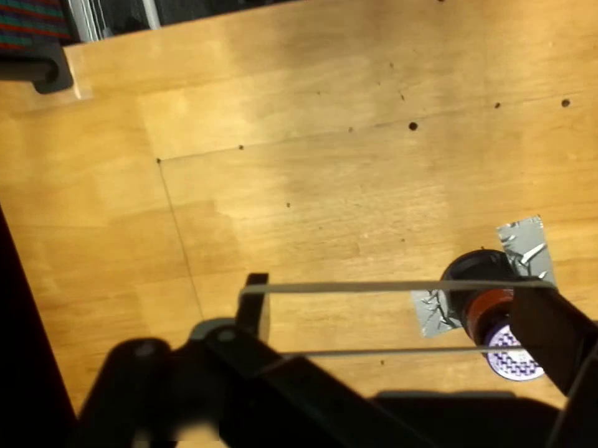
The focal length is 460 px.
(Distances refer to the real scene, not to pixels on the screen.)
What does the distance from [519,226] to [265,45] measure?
1.172 ft

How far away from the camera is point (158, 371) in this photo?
0.101 m

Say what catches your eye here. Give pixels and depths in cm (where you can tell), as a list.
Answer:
- pale rubber band [366,287]
- cup [484,305]: 46.1 cm

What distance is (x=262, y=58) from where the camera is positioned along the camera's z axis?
0.508 meters

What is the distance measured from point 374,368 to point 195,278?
10.36 inches

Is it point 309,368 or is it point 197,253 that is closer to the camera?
point 309,368

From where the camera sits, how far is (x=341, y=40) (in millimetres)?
494

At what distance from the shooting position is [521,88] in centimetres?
48.8

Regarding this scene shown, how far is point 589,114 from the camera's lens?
48.7cm

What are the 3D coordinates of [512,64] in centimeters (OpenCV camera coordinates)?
(22.6, -16.9, 48.2)

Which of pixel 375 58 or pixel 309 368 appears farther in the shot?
pixel 375 58

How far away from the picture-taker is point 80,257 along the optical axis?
1.991ft

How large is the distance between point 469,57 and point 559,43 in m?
0.090

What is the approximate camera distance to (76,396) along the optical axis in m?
0.675

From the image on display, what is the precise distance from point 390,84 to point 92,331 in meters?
0.510

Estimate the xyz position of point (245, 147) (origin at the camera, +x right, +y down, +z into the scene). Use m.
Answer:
(-0.063, -0.090, 0.539)

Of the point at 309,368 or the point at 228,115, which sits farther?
the point at 228,115

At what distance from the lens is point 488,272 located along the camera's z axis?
0.532 m
